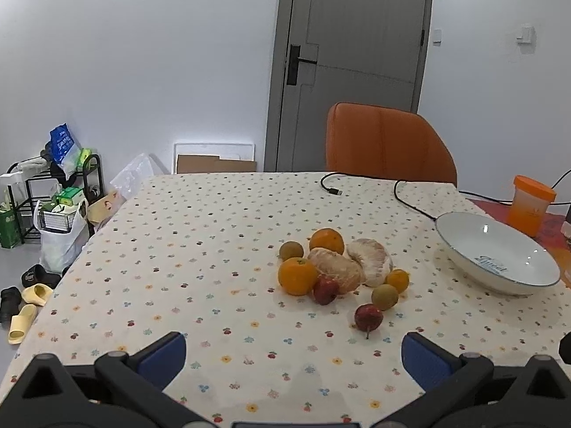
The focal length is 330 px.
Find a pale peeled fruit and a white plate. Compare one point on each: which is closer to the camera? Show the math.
Pale peeled fruit: at (332, 263), depth ≈ 33.6 cm
White plate: at (495, 254), depth ≈ 44.4 cm
Compare the depths: 33.6 < 44.4
Answer: pale peeled fruit
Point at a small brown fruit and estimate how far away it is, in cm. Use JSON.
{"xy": [385, 296], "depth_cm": 31.0}
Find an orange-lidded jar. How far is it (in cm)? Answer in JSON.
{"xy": [535, 196], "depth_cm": 51.8}
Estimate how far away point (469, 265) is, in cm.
35.9
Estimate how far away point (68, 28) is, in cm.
117.8
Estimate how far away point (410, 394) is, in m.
0.228
